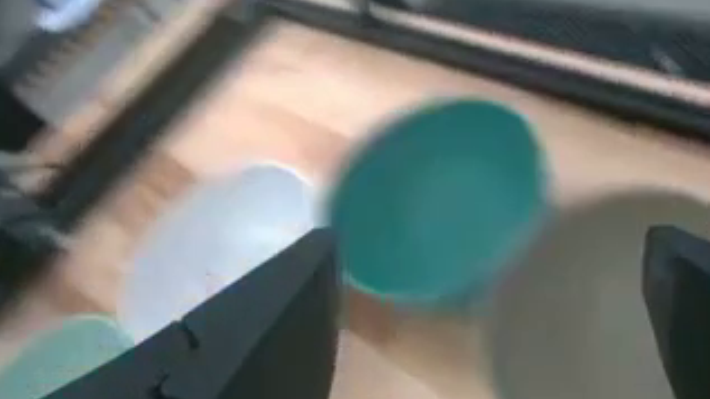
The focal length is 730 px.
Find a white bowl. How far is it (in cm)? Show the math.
Location: (245, 214)
Opposite edges: (121, 296), (298, 178)
Span in pixels = √((298 − 121)² + (296 − 178)²) = 213 px
Physical span ≈ 16.3 cm
Distance from the camera = focal length × physical span ÷ span in pixels = 730 × 16.3 ÷ 213 = 55.9 cm
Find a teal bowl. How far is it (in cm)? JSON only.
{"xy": [437, 198], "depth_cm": 50.9}
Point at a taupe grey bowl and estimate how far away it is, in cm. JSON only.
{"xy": [578, 370], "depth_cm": 38.3}
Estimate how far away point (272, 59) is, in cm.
74.2
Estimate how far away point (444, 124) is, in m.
0.50
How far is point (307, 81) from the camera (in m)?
0.70
